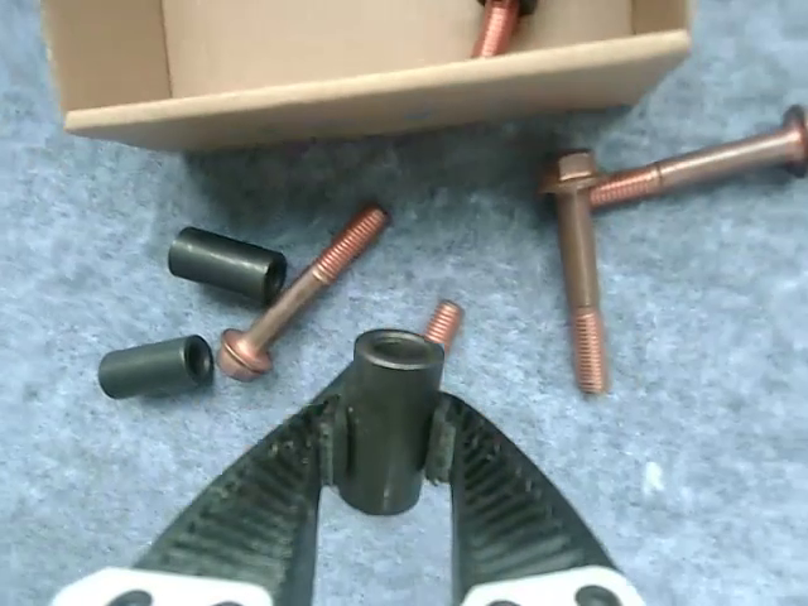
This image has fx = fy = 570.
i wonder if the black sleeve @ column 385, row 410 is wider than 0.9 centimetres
Yes
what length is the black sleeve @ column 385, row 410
About 3.8 centimetres.
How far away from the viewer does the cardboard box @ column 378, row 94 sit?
13.3 centimetres or so.
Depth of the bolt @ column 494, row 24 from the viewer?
Around 16.1 centimetres.
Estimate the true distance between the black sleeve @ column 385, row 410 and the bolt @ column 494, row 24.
Roughly 11.5 centimetres in a straight line.
